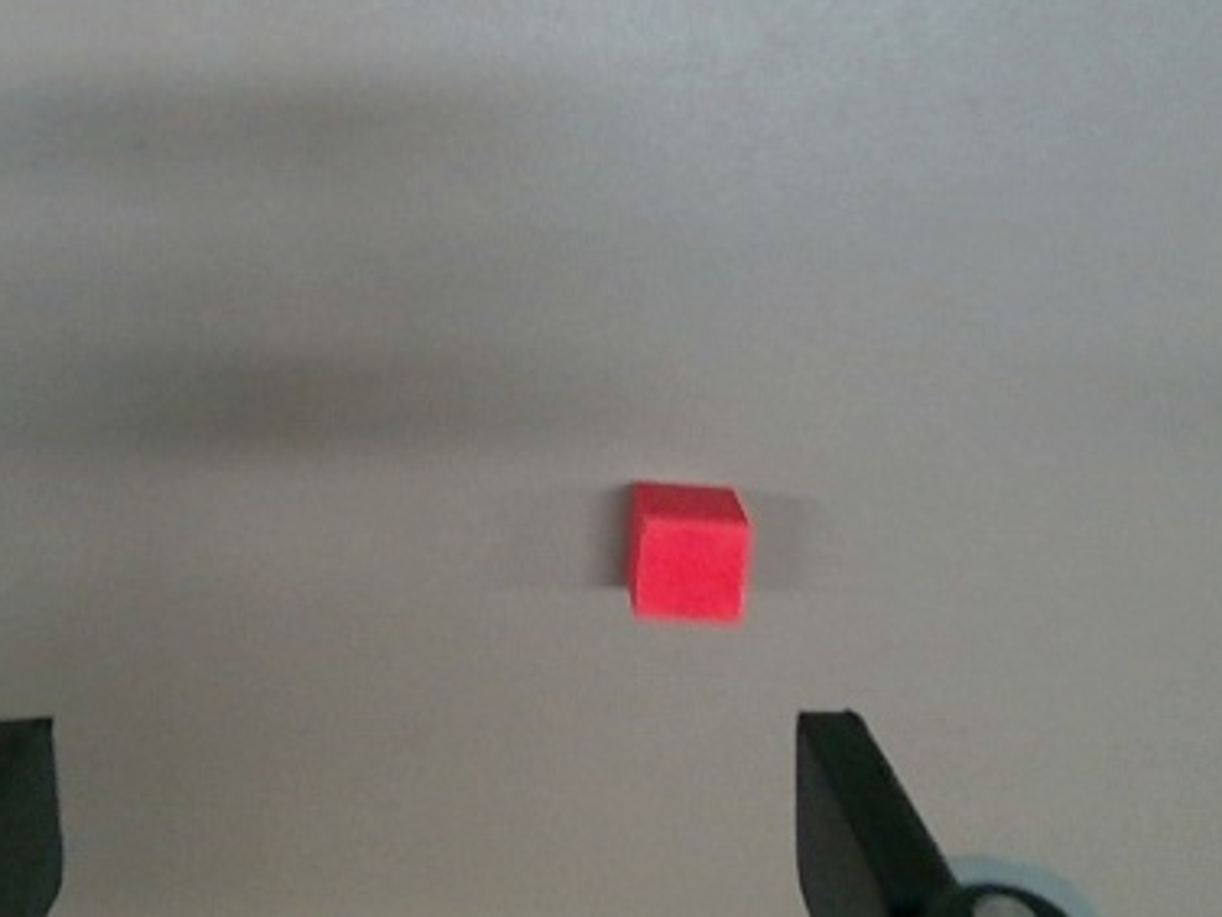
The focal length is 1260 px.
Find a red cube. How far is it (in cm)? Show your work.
Position in the image: (687, 538)
Edge pixels: (686, 618), (692, 484)
Size in the image = sqrt((692 - 686)^2 + (618 - 484)^2) = 134 px
True size: about 4.4 cm
Distance = focal length * true size / size in the image = 1260 * 4.4 / 134 = 41.4 cm
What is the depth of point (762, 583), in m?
0.44
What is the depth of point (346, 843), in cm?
46.4
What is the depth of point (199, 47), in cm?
40.9
